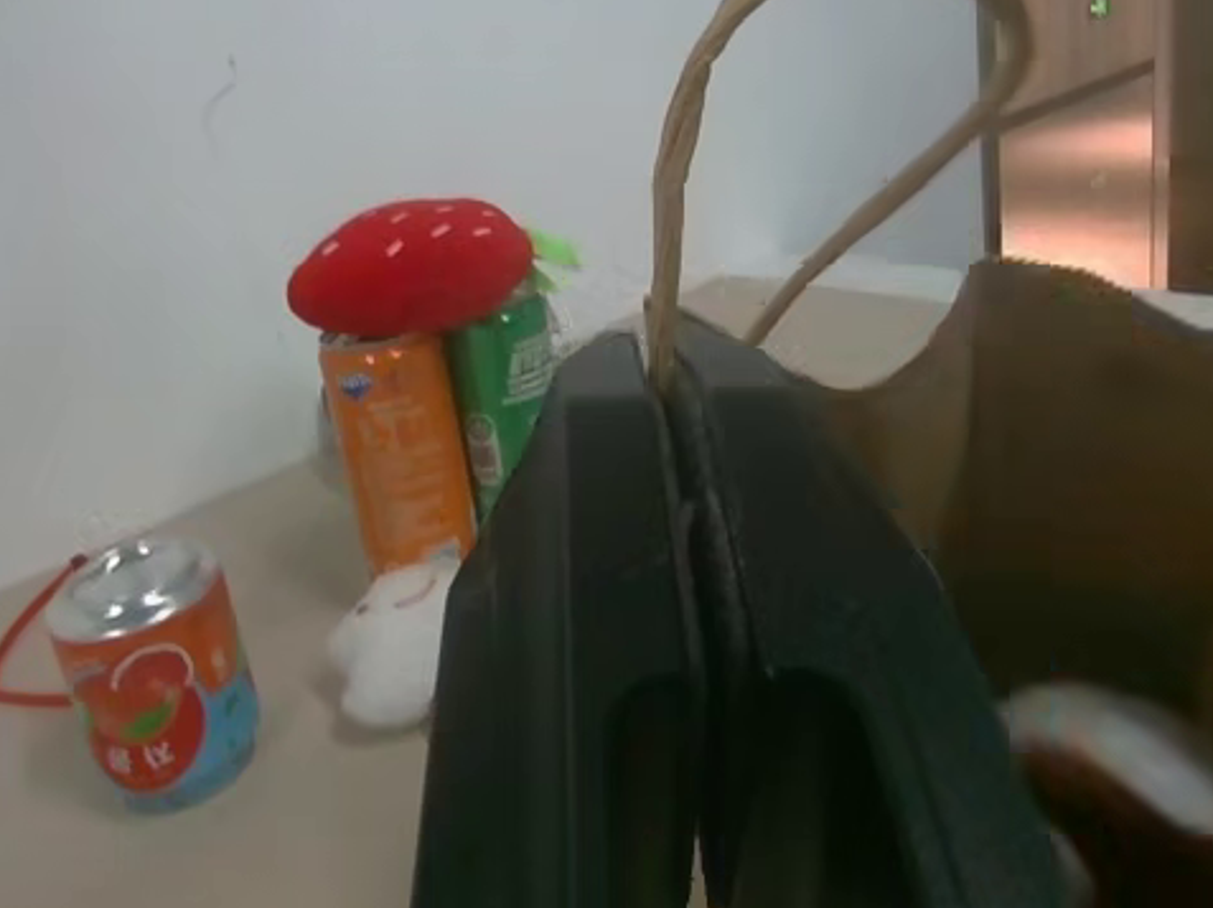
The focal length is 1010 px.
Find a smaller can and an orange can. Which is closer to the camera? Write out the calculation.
Smaller can: pixel (153, 675), depth ≈ 38.0 cm
Orange can: pixel (403, 446), depth ≈ 47.1 cm
Comparison: 38.0 < 47.1
Closer: smaller can
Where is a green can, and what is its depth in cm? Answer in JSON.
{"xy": [499, 395], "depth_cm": 49.5}
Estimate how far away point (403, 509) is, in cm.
47.5
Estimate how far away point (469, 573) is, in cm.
6.8
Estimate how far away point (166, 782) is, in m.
0.382
